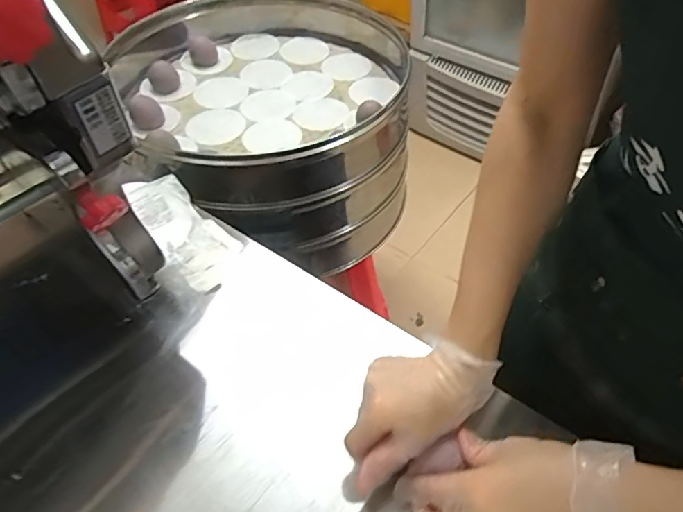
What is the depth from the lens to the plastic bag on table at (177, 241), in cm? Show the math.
Edges: (127, 184), (227, 278)
Physical size parallel to the image plane ≈ 15.5 cm
Size in the image = √((227 − 127)² + (278 − 184)²) = 137 px
Focal length ≈ 510 px
Depth = focal length × physical size / size in the image = 510 × 15.5 / 137 = 57.7 cm
